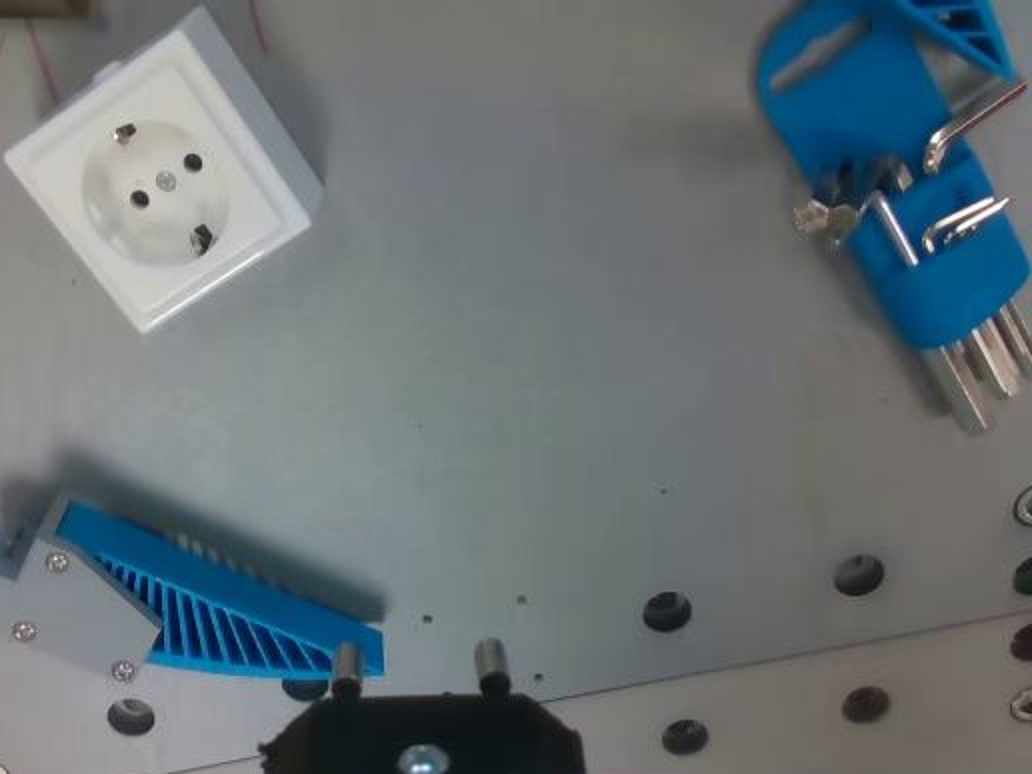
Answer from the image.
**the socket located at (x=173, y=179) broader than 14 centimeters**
No

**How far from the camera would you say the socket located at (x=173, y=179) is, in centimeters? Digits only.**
34.5

